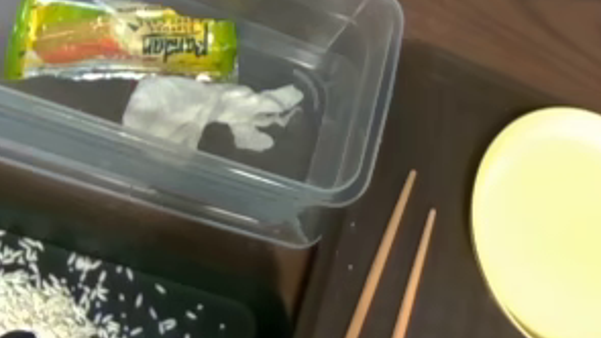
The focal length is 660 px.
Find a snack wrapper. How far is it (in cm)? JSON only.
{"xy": [111, 37], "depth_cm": 40.9}
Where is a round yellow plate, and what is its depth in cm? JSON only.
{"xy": [581, 216], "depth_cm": 48.1}
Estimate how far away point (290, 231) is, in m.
0.409
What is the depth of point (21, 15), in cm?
39.3
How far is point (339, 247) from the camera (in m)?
0.419
